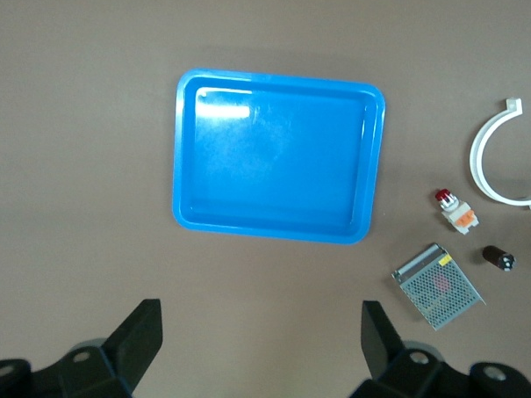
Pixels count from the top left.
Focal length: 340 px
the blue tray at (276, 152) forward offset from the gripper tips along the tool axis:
427 millimetres.
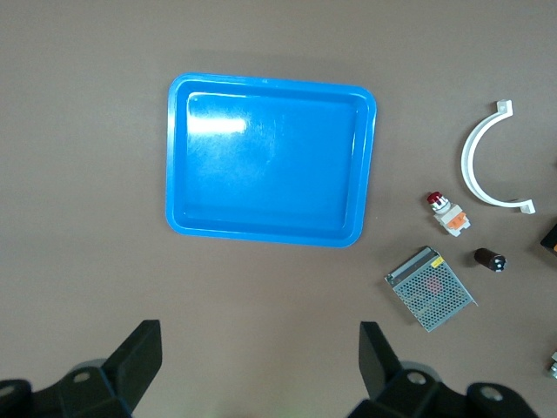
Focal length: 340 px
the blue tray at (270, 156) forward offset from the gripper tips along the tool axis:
426 millimetres.
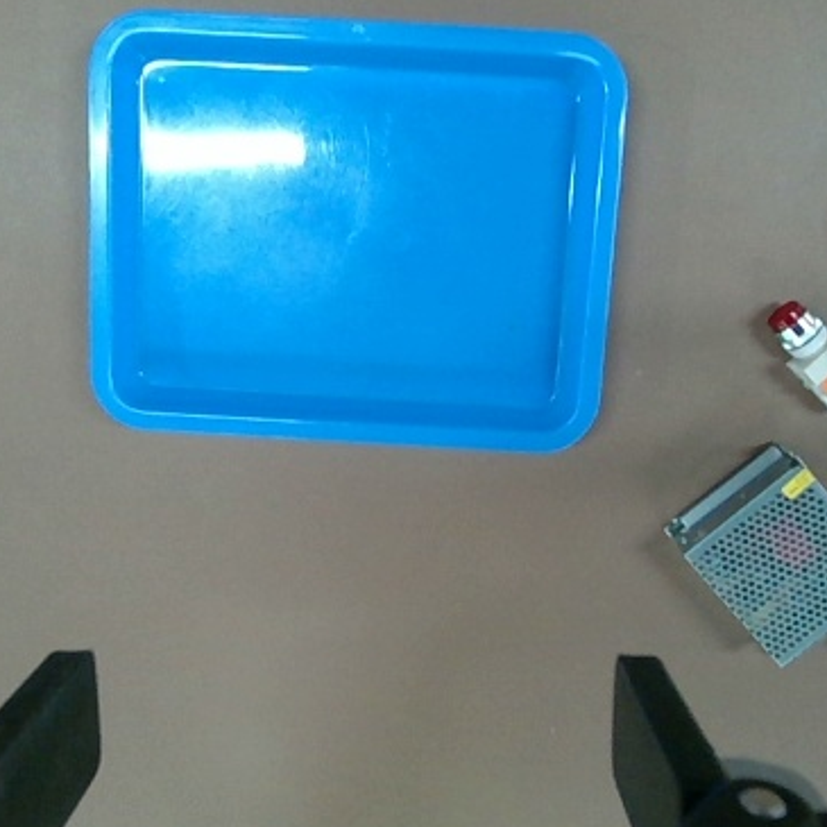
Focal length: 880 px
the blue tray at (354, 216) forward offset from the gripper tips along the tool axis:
430 millimetres.
